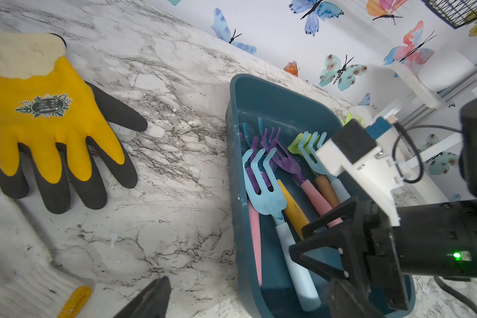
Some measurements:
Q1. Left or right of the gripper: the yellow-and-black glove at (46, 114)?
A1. Should be left.

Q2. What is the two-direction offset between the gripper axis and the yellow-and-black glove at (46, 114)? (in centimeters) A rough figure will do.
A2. It's 21 cm left and 5 cm up.

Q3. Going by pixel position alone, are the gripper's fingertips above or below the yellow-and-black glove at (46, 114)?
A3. The gripper's fingertips appear below the yellow-and-black glove at (46, 114) in the image.

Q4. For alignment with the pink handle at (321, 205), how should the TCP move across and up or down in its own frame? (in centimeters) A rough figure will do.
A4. Go 12 cm right and 10 cm down.

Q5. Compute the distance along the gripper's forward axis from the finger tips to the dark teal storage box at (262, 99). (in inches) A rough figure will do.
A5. 13 in more.

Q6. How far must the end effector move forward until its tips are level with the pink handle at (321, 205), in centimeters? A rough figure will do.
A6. I'd say 21 cm.

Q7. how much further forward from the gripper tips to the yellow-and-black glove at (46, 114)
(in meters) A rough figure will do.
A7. 0.15 m or so.

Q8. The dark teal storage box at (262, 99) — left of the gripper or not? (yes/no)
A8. no

